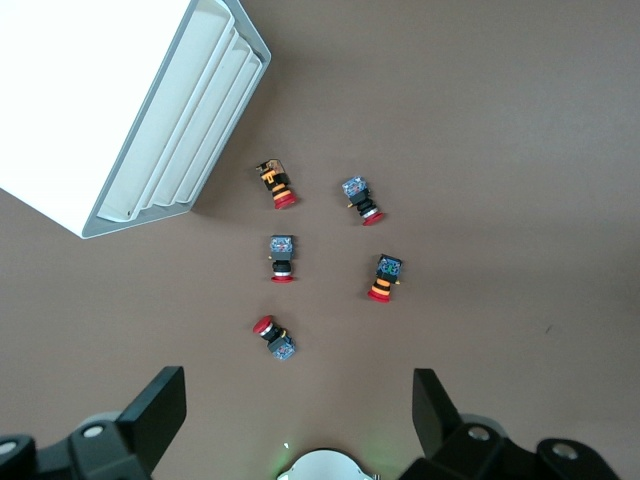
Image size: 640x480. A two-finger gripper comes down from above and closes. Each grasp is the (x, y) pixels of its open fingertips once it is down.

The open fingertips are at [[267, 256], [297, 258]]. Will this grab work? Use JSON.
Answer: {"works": true}

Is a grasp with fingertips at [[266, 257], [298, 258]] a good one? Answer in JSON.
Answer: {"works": true}

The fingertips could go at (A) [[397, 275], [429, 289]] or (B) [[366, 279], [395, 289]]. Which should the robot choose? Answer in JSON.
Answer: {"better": "B", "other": "finger_hits_object"}

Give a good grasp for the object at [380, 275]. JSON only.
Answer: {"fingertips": [[369, 272], [401, 282]]}

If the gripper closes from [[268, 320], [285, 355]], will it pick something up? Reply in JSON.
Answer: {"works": false, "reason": "finger_hits_object"}

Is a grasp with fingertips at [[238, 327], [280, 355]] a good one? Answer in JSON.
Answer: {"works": false, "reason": "finger_hits_object"}

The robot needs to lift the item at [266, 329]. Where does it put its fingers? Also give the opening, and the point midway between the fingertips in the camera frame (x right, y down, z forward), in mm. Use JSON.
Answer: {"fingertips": [[264, 346], [287, 327]], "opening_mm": 55, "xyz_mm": [-83, 163, 684]}

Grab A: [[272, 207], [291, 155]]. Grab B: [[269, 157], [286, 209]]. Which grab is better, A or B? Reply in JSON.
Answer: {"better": "B", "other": "slips"}

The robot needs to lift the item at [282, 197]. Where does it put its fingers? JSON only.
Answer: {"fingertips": [[264, 189], [292, 176]]}

